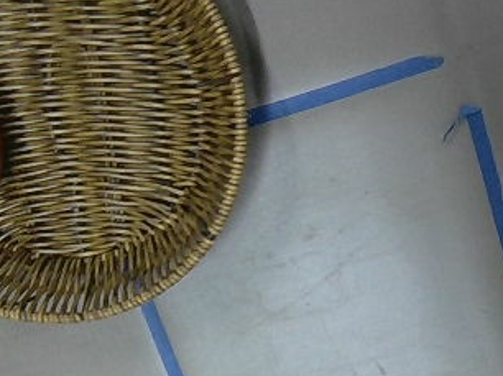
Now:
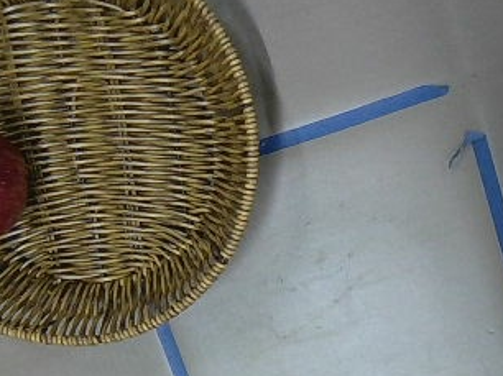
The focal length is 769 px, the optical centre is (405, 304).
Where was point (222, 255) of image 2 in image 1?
[210, 230]
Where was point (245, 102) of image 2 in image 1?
[233, 72]
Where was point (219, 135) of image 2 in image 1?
[204, 105]
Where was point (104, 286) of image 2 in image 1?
[85, 261]
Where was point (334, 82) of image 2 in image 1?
[325, 51]
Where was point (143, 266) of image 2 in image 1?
[126, 241]
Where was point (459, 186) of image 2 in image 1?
[453, 161]
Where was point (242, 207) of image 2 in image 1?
[230, 181]
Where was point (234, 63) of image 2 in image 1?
[220, 30]
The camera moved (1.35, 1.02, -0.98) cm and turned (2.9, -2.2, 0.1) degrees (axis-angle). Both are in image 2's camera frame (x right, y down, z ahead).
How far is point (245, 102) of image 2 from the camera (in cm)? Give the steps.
In image 1: (233, 72)
Lens distortion: small
With the camera's turn undone = (233, 72) rotated by (-2.9, 2.2, -0.1) degrees = (266, 116)
Parallax in x = 266 - 245 = 21 px
Pixels from centre = 266 - 405 = -139 px
Depth = (focal length × move right - pixels from centre × move ahead) / parallax = (769 × 1.35 - (-139) × (-0.98)) / 21 = (1038.15 - 136.22) / 21 = 901.93 / 21 = 42.9 cm
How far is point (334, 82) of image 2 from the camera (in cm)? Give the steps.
In image 1: (325, 51)
Lens distortion: small
With the camera's turn undone = (325, 51) rotated by (-2.9, 2.2, -0.1) degrees = (355, 94)
Parallax in x = 355 - 334 = 21 px
Pixels from centre = 355 - 405 = -50 px
Depth = (focal length × move right - pixels from centre × move ahead) / parallax = (769 × 1.35 - (-50) × (-0.98)) / 21 = (1038.15 - 49) / 21 = 989.15 / 21 = 47.1 cm
